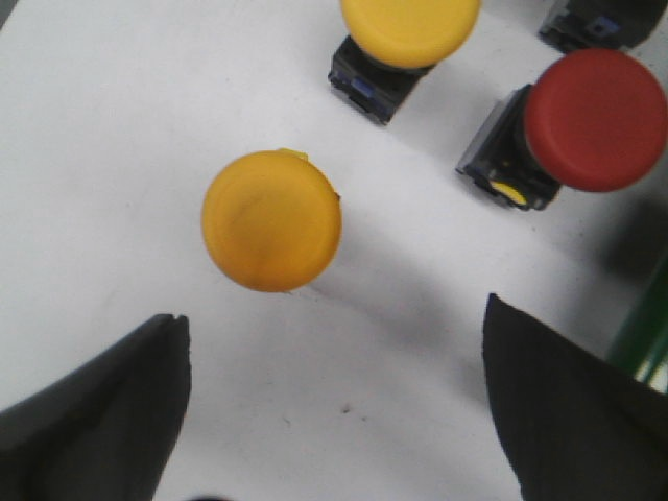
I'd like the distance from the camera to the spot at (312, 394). About 214 mm from the camera.
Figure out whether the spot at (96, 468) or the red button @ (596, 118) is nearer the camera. Going with the spot at (96, 468).
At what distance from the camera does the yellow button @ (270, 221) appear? I'd estimate 139 mm.
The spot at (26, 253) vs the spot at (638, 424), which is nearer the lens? The nearer one is the spot at (638, 424).
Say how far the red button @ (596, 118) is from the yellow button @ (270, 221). It comes to 92 mm.
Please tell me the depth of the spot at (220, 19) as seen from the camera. That's 216 mm.
